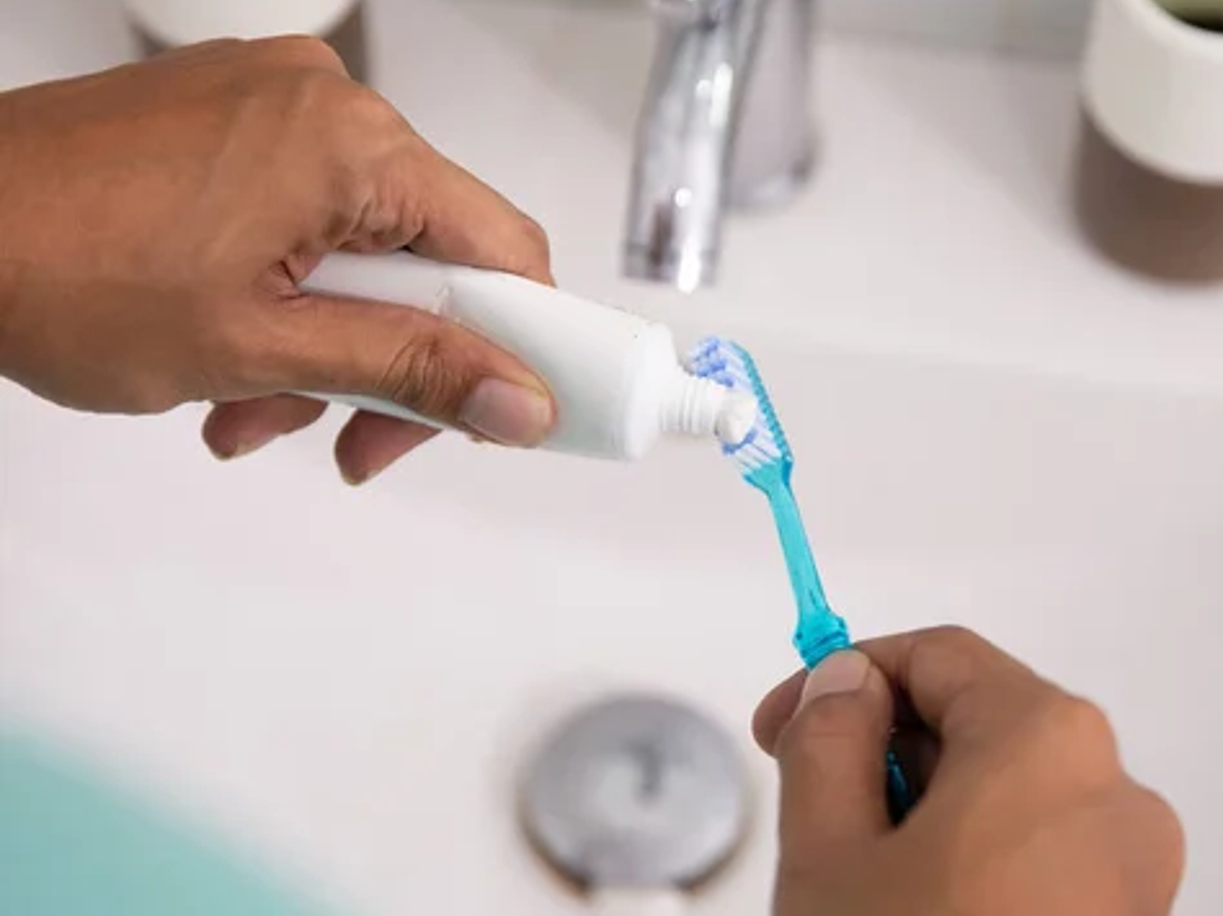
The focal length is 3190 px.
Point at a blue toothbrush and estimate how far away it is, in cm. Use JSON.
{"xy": [788, 519], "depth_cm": 72.4}
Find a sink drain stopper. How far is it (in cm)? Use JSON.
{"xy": [636, 798], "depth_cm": 82.8}
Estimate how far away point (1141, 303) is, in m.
0.83
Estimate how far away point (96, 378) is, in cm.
66.1
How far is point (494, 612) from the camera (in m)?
0.85
